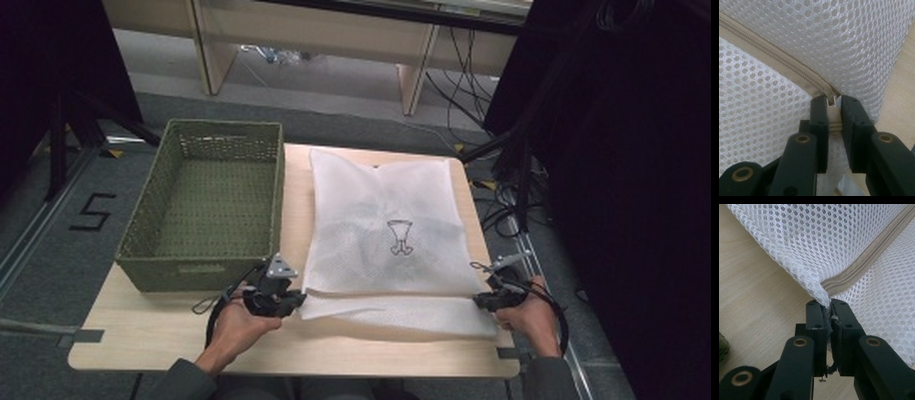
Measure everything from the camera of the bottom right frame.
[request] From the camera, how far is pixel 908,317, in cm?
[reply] 11.8cm
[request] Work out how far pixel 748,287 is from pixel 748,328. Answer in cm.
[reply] 3.8cm
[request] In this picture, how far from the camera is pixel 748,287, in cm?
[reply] 15.7cm
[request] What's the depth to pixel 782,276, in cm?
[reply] 16.7cm
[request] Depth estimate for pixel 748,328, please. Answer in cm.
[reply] 14.2cm
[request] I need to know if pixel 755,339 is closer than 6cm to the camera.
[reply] No
